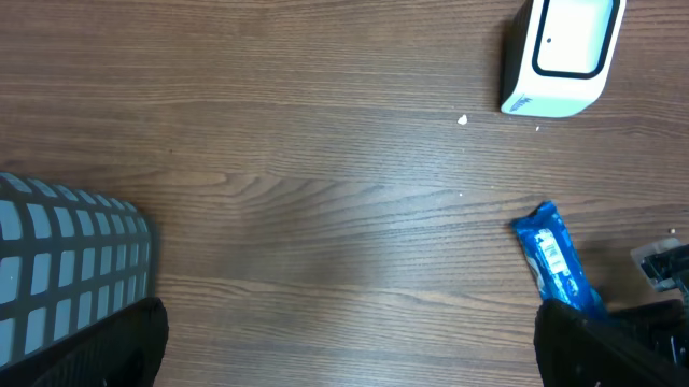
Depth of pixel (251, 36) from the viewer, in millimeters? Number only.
428
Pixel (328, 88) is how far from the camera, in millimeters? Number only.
422
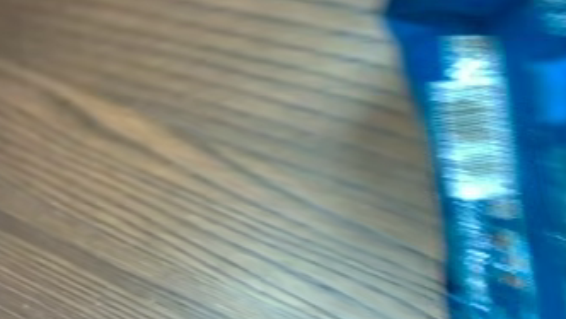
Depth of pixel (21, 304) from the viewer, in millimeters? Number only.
282
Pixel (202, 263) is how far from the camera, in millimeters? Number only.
240
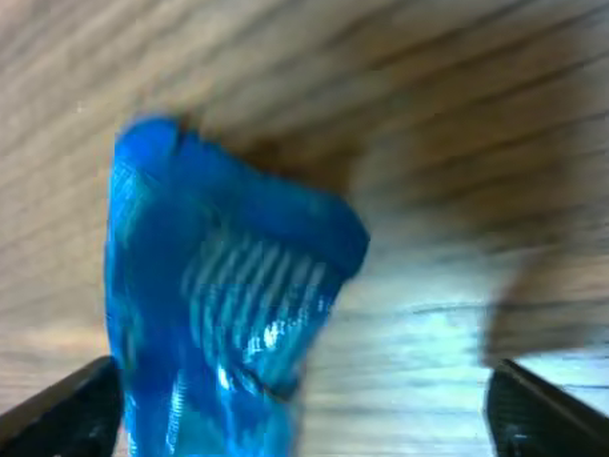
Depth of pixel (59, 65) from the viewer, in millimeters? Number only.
105
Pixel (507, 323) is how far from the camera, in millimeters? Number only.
98
